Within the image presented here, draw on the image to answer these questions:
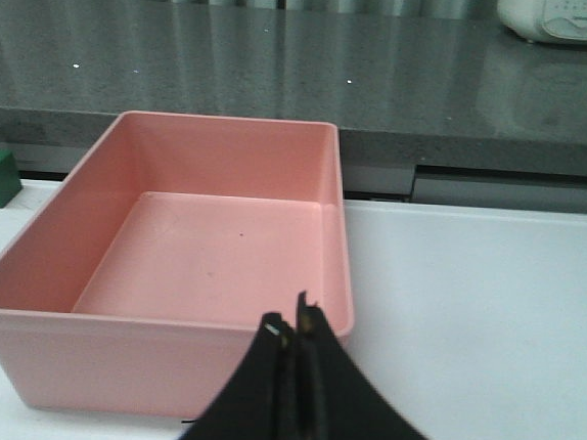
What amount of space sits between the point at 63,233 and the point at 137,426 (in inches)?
6.64

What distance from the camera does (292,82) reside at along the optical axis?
702 millimetres

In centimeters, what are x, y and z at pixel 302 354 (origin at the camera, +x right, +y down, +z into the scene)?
(0.2, 2.5, 9.5)

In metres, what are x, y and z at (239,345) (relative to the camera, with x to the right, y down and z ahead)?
(-0.032, 0.076, 0.305)

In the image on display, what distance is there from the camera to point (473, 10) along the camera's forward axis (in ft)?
3.60

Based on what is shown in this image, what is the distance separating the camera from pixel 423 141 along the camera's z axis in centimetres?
57.6

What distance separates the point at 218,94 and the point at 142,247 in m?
0.24

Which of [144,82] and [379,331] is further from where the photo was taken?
[144,82]

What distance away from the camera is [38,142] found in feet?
1.97

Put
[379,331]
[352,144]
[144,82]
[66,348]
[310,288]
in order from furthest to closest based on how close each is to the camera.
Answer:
1. [144,82]
2. [352,144]
3. [310,288]
4. [379,331]
5. [66,348]

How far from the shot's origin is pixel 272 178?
59.0cm

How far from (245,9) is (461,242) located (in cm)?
75.5

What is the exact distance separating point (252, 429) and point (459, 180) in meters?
0.59

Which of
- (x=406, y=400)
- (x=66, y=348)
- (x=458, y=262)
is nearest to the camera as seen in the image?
(x=66, y=348)

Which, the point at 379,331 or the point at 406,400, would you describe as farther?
the point at 379,331

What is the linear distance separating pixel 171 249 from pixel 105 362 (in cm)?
20.3

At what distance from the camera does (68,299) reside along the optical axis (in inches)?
16.90

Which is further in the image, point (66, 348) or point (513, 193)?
point (513, 193)

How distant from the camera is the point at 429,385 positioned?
0.40 metres

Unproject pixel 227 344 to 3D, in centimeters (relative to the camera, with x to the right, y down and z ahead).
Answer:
(-4.0, 7.5, 30.5)

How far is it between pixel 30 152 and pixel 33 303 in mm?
307

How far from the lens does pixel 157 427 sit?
1.162 ft

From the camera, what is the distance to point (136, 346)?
0.31m
